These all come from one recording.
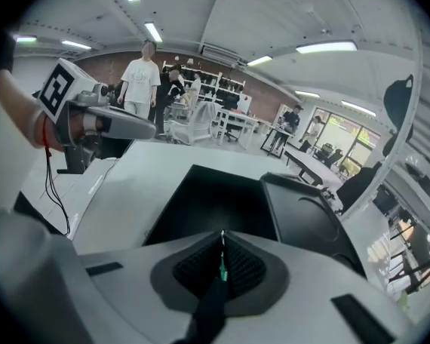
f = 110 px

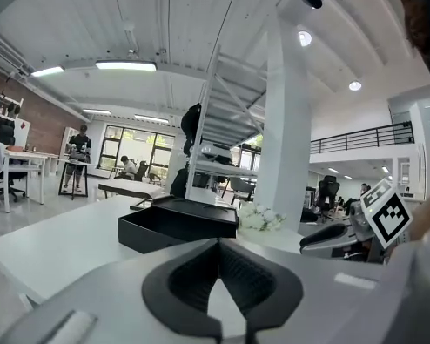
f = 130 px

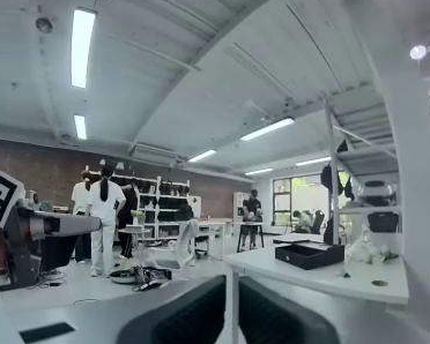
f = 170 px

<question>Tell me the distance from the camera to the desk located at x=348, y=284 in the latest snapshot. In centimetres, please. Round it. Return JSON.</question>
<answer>{"value_cm": 40}</answer>
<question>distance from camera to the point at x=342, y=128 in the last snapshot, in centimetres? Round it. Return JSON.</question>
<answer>{"value_cm": 112}</answer>
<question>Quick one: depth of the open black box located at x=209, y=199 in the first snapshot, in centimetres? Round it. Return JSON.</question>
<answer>{"value_cm": 21}</answer>
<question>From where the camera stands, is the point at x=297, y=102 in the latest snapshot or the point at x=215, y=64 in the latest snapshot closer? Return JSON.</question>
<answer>{"value": "point at x=215, y=64 in the latest snapshot"}</answer>
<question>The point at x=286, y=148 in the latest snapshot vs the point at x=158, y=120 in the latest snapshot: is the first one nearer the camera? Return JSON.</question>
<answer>{"value": false}</answer>
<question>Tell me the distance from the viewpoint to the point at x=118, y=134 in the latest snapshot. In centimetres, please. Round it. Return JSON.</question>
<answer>{"value_cm": 439}</answer>
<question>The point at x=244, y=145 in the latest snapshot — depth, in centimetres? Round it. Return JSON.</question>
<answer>{"value_cm": 507}</answer>
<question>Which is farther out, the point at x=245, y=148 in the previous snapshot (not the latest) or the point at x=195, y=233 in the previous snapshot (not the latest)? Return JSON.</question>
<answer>{"value": "point at x=245, y=148 in the previous snapshot (not the latest)"}</answer>
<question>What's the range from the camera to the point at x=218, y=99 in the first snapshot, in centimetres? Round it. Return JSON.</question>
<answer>{"value_cm": 404}</answer>
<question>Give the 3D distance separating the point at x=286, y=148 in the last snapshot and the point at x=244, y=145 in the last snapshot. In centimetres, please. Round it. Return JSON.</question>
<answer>{"value_cm": 132}</answer>
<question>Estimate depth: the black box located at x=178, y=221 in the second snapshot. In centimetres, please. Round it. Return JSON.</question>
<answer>{"value_cm": 34}</answer>
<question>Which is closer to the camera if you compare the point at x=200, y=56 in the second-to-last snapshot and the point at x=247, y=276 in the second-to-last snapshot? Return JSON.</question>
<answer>{"value": "point at x=247, y=276 in the second-to-last snapshot"}</answer>
